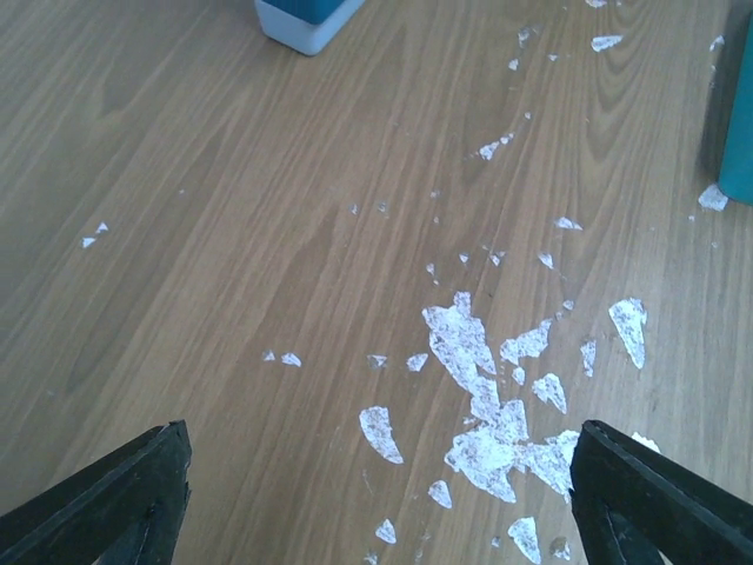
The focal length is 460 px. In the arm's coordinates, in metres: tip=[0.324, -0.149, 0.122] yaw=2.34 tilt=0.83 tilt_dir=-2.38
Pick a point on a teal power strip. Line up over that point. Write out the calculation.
Teal power strip: at (735, 179)
Spot straight below the gripper: (378, 463)
Gap right in the image ≈ 0.190 m
Gap up in the image ≈ 0.137 m
Image right, in the arm's axes = (cos(yaw), sin(yaw)) = (cos(2.34), sin(2.34)) = (-0.696, 0.718)
Image up, in the arm's axes = (-sin(yaw), cos(yaw)) = (-0.718, -0.696)
Move = gap right × image right + gap up × image up = 0.190 × (-0.696, 0.718) + 0.137 × (-0.718, -0.696) = (-0.231, 0.041) m
New position = tip + move = (0.324, -0.149) + (-0.231, 0.041) = (0.093, -0.108) m
Distance to move = √((-0.231)² + 0.041²) = 0.235 m
Lined up to begin with (within 0.02 m)? 0.235 ≥ 0.02, so no
